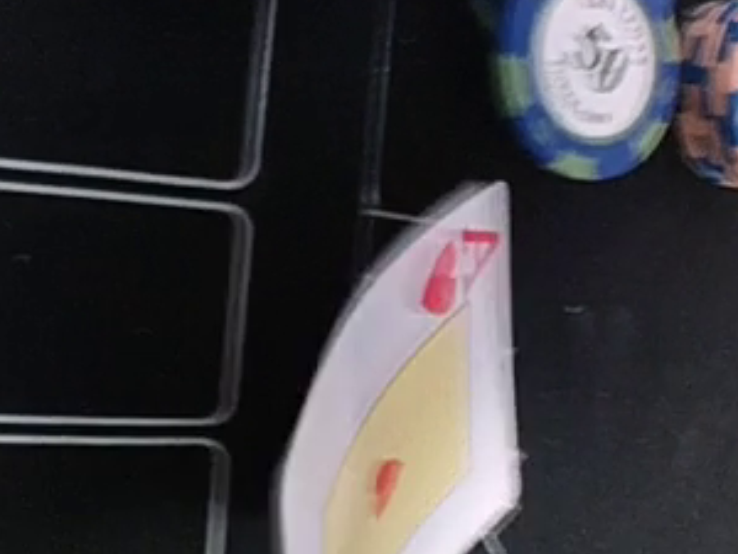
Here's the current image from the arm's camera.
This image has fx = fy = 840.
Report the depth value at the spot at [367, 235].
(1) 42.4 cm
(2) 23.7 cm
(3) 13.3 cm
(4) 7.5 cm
3
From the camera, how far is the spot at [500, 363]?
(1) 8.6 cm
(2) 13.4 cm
2
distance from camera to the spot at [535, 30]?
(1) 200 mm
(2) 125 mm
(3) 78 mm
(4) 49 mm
2
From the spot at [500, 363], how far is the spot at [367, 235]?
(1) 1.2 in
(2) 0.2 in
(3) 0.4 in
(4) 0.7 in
1
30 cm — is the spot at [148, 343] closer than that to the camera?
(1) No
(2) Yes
2
